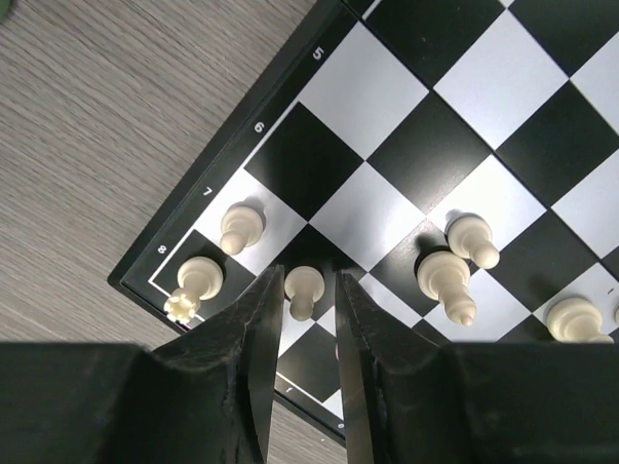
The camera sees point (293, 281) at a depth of 155 mm.
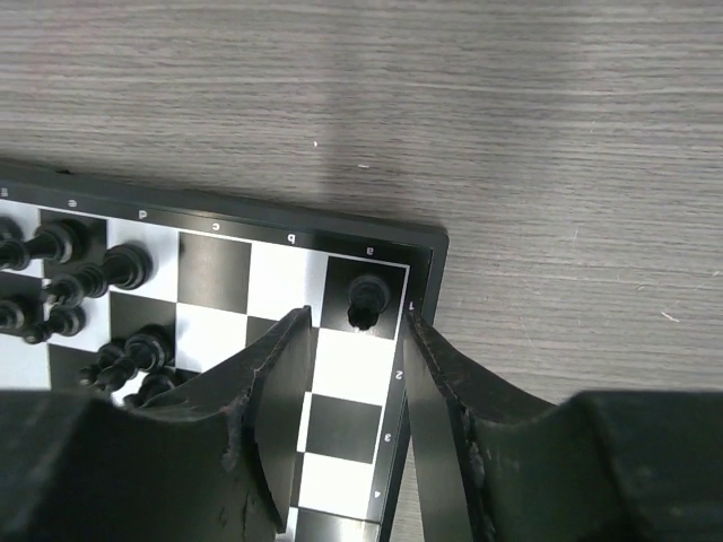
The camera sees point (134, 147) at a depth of 190 mm.
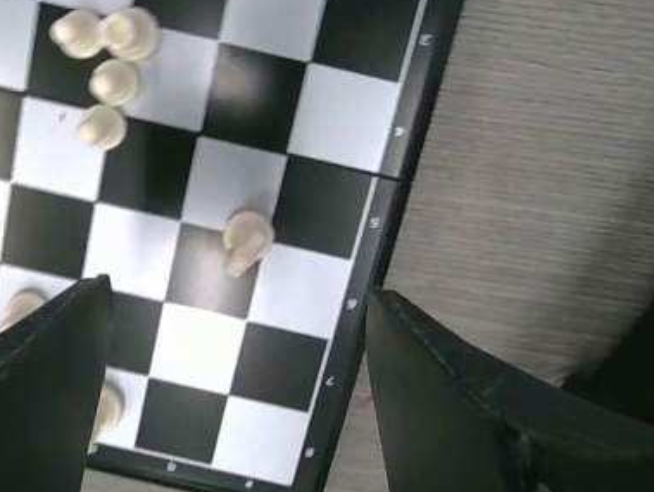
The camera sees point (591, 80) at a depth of 253 mm.
